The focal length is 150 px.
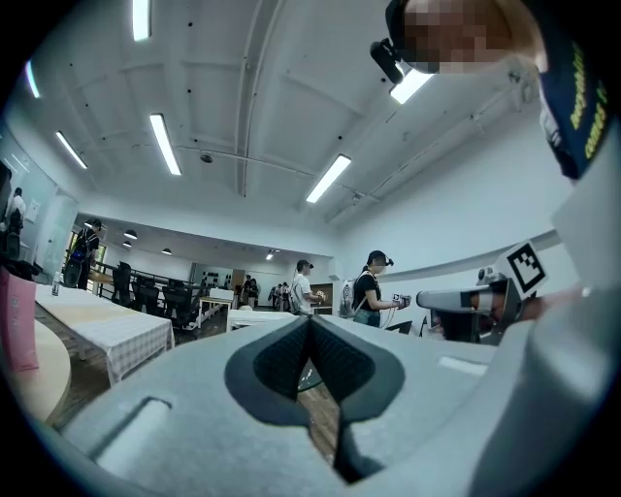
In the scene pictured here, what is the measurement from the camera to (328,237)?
4.23 m

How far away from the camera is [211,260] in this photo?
181.66 inches

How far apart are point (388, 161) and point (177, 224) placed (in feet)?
15.18

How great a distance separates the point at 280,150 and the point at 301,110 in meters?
0.85

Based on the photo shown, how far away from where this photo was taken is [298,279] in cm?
236.4

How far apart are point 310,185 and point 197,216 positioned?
2.78 meters

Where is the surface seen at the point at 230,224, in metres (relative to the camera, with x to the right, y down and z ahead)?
(-1.889, -0.487, 3.239)

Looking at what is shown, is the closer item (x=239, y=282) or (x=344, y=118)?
(x=344, y=118)

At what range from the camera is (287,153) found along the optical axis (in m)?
2.44

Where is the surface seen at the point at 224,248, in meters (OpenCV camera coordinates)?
(-3.099, 0.146, 4.914)

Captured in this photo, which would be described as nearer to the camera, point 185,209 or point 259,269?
point 185,209

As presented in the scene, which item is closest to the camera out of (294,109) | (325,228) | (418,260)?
(294,109)

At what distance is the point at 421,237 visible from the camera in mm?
2061

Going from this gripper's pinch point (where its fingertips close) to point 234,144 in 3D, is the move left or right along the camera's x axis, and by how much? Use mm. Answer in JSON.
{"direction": "left", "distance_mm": 1306}

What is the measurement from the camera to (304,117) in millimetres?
1781

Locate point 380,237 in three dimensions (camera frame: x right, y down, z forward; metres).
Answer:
(1.493, -0.161, 2.868)

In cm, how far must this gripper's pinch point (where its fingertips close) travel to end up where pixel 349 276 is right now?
369.7

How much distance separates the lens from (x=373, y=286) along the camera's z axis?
1.33m

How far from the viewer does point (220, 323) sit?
354.0 centimetres

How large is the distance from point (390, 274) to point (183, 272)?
6.20m

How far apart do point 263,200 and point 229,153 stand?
1871mm

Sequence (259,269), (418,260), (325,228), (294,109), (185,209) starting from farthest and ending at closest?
(259,269) > (325,228) > (185,209) > (418,260) > (294,109)

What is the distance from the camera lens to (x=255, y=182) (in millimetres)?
3079

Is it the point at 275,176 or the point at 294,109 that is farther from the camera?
the point at 275,176

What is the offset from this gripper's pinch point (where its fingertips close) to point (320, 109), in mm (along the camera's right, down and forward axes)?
(154, -1995, 1525)

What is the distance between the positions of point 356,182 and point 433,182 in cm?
144.6

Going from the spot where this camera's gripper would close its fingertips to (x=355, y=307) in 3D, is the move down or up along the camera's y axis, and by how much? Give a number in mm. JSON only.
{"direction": "down", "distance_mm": 601}
